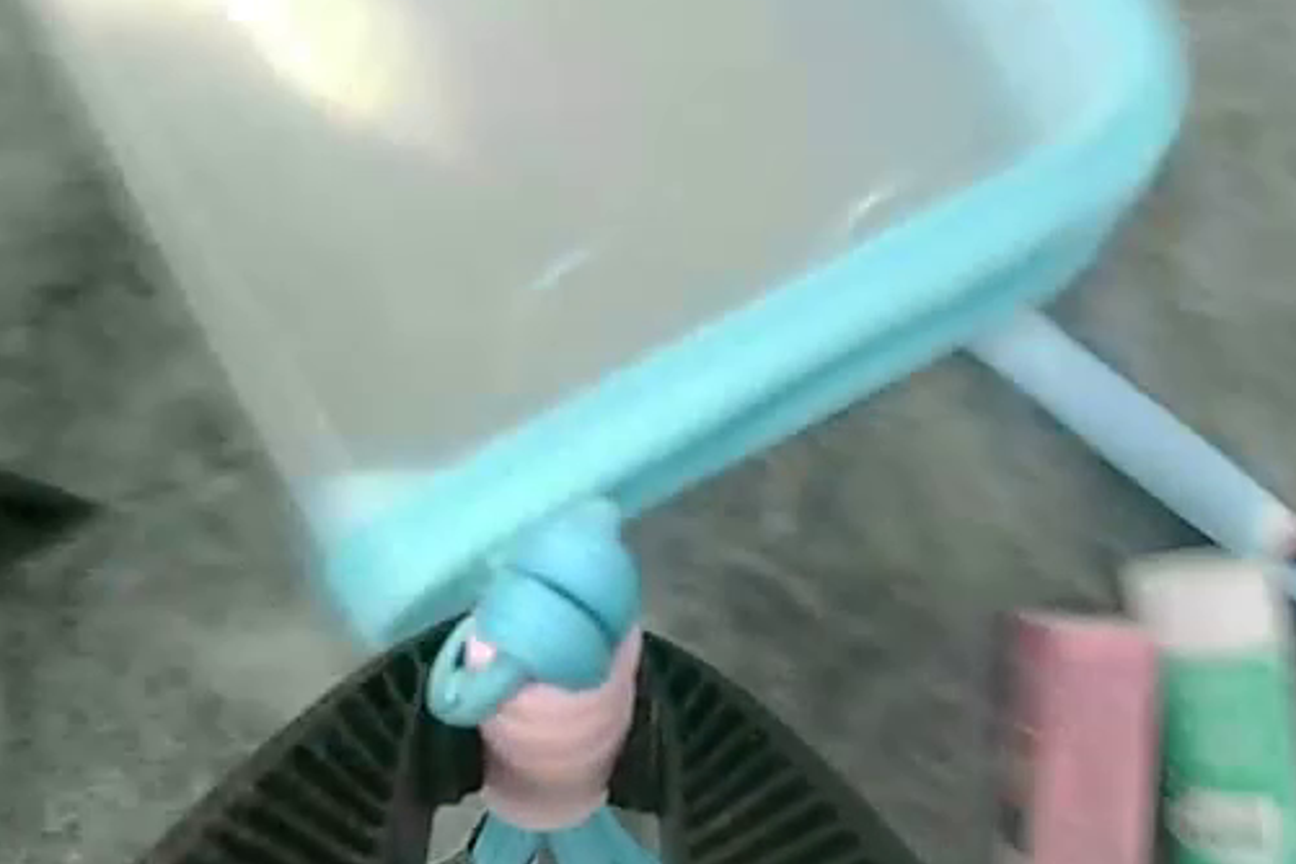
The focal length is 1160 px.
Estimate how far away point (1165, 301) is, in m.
0.188
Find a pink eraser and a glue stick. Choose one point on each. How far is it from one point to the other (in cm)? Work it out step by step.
Pink eraser: pixel (1069, 808), depth ~ 17.0 cm
Glue stick: pixel (1248, 829), depth ~ 17.1 cm
Offset across the image ~ 2.7 cm
Depth offset = 17.1 - 17.0 = 0.1 cm
Straight-line distance = sqrt(offset across the image**2 + depth offset**2) = sqrt(2.7**2 + 0.1**2) = 2.7 cm
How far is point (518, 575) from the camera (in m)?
0.114
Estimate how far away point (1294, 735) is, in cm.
17.2
